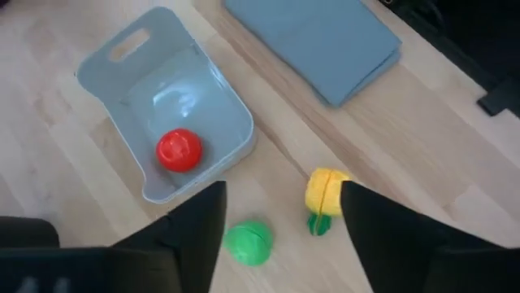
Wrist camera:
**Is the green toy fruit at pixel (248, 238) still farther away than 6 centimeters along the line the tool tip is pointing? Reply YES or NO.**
YES

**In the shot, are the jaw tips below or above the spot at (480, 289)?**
above

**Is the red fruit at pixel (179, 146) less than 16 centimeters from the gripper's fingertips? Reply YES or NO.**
NO

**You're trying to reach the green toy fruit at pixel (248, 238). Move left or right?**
left

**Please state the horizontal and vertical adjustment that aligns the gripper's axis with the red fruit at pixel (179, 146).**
left: 10.6 centimeters / down: 4.5 centimeters

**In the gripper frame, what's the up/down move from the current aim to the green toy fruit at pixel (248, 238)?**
down: 12.8 centimeters

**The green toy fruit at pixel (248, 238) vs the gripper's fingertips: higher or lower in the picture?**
lower

